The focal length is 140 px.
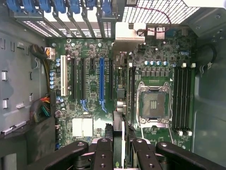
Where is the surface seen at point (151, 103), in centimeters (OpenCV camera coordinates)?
(8.6, 3.8, 31.0)

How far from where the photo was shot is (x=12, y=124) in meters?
0.20

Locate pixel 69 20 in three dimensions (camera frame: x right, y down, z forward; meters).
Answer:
(-0.066, -0.099, 0.210)

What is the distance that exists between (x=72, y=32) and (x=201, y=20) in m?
0.23

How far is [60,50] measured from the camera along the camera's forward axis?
0.30 meters

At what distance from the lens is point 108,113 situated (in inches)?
12.27

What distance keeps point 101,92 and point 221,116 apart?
0.732 feet

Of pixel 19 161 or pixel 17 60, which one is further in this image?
pixel 17 60

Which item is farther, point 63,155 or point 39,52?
point 39,52

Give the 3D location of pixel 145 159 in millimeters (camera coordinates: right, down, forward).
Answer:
(19, 42, 79)

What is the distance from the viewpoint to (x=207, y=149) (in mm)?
265

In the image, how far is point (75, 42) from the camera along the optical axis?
0.30 m

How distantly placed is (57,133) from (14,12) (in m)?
0.24

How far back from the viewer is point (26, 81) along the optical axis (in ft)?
0.78

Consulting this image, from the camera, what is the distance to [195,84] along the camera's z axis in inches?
12.11

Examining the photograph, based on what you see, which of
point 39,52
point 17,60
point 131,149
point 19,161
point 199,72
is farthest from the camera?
point 199,72

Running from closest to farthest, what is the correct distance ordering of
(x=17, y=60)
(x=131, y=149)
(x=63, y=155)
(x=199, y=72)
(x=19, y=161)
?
(x=63, y=155) < (x=131, y=149) < (x=19, y=161) < (x=17, y=60) < (x=199, y=72)

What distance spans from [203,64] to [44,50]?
0.33m

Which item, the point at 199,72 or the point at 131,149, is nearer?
the point at 131,149

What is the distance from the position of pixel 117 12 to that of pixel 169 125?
0.26m

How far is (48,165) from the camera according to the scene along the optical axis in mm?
75

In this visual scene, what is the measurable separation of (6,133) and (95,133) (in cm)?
17.0

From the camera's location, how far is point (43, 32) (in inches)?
10.17
